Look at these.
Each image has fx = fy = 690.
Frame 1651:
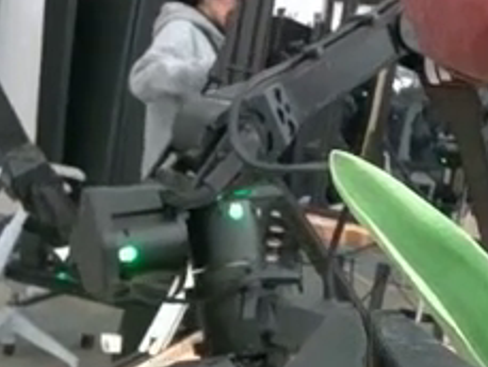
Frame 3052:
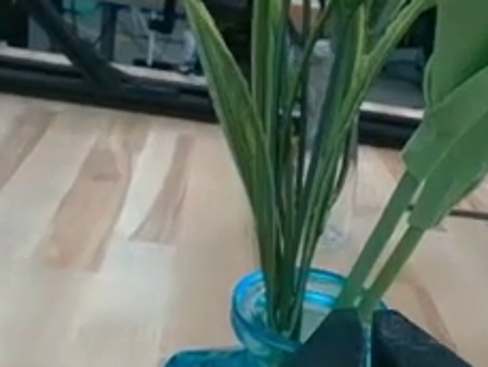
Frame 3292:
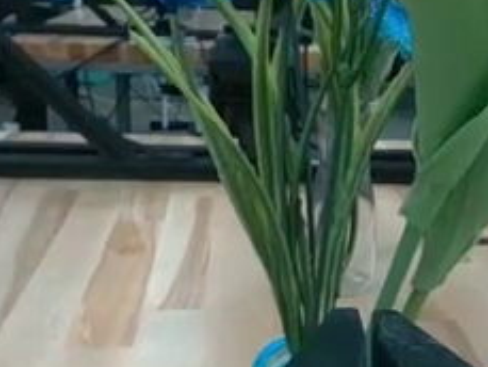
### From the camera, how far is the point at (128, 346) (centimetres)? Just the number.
44.2

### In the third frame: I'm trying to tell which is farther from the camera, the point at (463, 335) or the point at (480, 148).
point at (463, 335)

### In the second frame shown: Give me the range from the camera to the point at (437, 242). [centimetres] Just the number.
54.9

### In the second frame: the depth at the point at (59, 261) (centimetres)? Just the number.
44.6

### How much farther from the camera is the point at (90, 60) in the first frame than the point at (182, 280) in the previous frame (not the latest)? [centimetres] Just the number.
337.5

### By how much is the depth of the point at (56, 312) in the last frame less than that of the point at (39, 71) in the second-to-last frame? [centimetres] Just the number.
27.1

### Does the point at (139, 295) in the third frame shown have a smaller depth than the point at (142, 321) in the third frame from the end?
Yes

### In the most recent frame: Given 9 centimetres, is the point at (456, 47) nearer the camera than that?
No

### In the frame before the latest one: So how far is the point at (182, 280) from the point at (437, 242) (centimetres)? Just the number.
22.4

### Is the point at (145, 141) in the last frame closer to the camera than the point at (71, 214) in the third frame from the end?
Yes

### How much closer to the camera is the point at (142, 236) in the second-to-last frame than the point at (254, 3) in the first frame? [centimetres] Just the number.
29.7

